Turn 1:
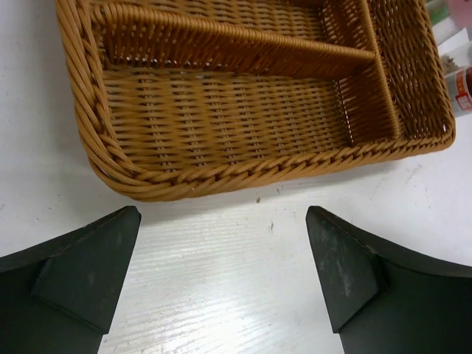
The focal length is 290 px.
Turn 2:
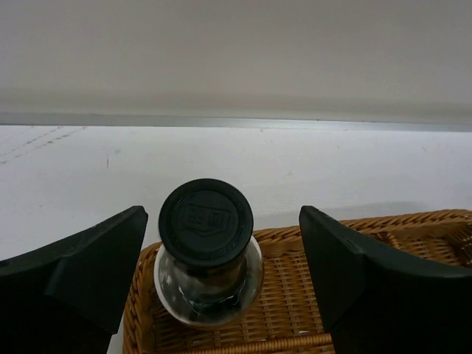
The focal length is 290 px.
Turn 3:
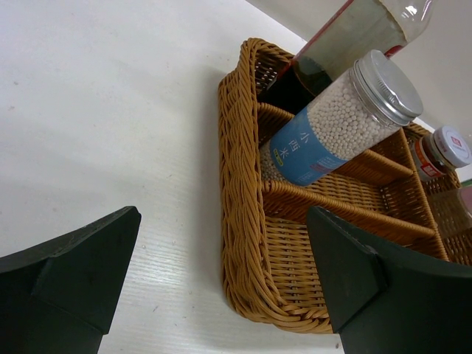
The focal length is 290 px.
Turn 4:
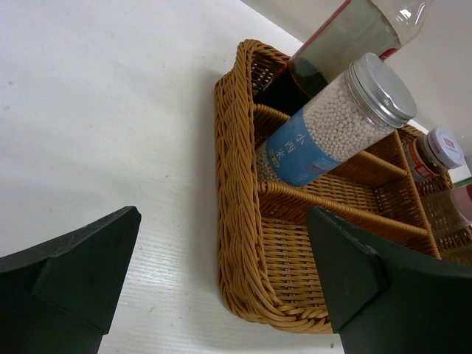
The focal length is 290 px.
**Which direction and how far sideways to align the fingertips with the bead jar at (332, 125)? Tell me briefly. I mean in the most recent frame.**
That's 81 millimetres to the right.

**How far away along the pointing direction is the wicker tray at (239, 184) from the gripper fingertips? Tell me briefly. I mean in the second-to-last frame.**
Approx. 65 millimetres.

